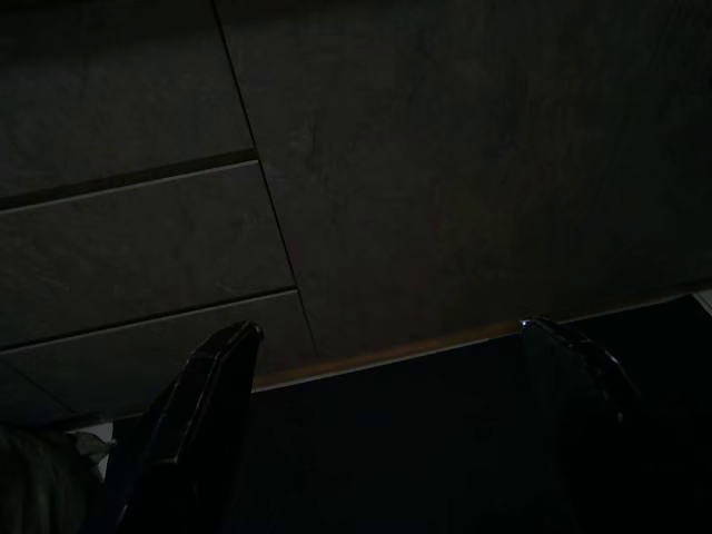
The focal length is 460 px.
Which has more distance from the camera: the surface at (358, 112) or the surface at (210, 324)? -> surface at (210, 324)
Need depth of the surface at (560, 375) from the camera. Give it in cm. Leave out the unit. -> 9.0
What's the depth to the surface at (276, 47)? Give it in cm. Leave out the unit. -> 45.2
What's the depth to the surface at (392, 119)? Give it in cm. Leave out the unit. -> 51.9
